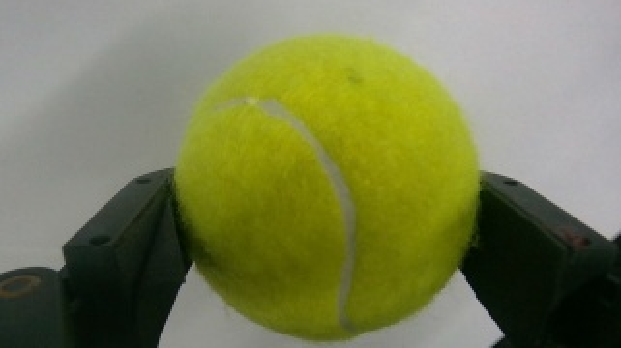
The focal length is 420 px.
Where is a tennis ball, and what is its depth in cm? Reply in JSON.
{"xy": [325, 176], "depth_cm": 7.9}
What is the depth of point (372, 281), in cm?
8.7
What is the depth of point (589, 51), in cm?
19.1
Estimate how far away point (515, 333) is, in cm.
8.9
